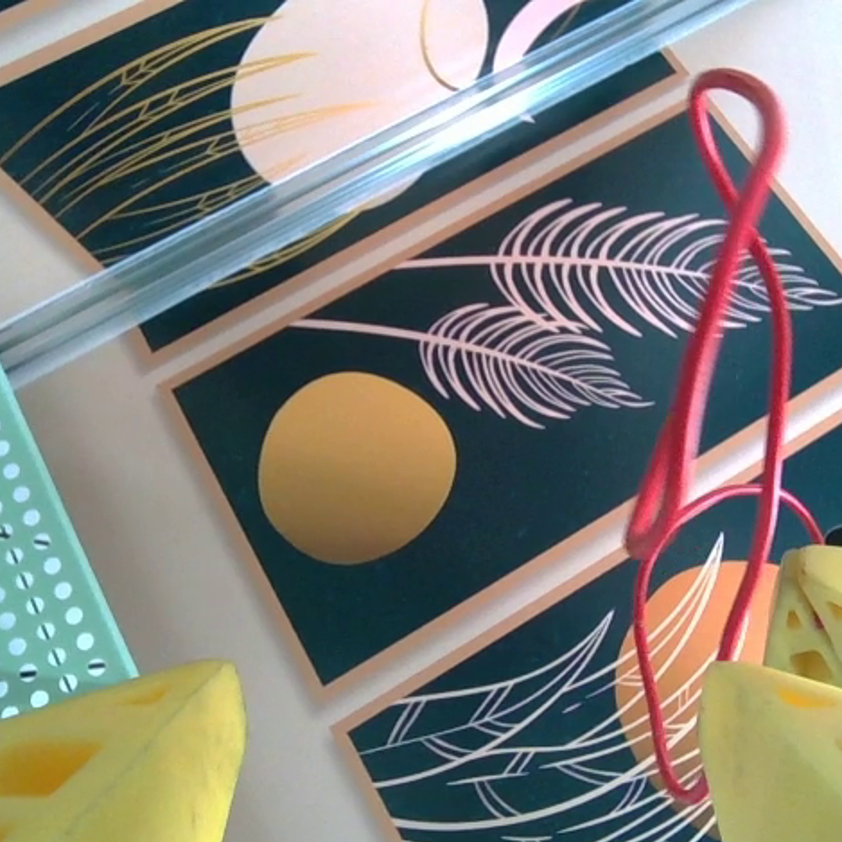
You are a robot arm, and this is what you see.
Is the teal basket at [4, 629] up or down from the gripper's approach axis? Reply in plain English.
You'd move down.
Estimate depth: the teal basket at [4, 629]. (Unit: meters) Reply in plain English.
Depth: 0.367 m.
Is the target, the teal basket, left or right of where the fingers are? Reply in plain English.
Pretty sure it's left.
